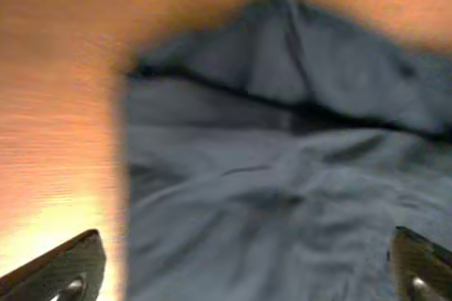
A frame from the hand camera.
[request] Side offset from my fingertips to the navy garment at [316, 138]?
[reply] right: 1.5 inches
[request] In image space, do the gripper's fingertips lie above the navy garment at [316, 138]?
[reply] no
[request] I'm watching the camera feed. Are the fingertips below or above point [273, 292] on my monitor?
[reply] above
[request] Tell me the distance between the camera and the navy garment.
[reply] 6.8 inches
